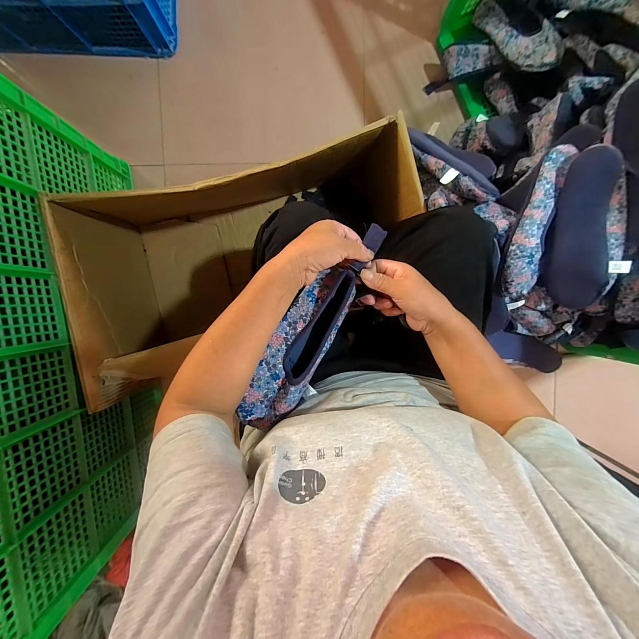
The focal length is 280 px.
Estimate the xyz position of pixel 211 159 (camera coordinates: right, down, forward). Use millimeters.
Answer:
(-331, -489, 842)

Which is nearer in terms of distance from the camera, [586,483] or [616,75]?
[586,483]

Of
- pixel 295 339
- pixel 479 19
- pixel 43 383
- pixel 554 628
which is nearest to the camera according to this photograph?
pixel 554 628

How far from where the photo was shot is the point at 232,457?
0.287 m

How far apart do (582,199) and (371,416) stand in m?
0.531

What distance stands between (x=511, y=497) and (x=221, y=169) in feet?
3.242

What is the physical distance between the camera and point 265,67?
791 mm

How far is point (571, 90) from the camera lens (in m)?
0.597

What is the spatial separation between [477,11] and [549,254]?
727 millimetres

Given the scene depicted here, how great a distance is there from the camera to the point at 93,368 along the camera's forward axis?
0.578 meters

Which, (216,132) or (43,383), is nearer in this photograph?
(43,383)

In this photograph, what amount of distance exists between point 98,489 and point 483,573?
0.761 metres

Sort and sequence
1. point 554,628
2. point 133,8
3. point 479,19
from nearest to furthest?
1. point 554,628
2. point 133,8
3. point 479,19

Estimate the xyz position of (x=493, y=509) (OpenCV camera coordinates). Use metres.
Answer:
(0.141, 0.153, 0.223)

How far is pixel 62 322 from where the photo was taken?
0.550 meters

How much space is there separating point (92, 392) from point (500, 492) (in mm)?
709

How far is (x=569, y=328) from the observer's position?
2.485 ft

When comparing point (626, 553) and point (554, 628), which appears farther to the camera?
point (626, 553)

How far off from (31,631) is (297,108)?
1.269m

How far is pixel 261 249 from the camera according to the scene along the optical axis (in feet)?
1.474

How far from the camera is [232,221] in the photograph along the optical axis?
81.4cm

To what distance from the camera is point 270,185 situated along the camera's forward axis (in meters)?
0.789

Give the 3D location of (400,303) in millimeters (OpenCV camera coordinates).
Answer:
(105, -21, 357)
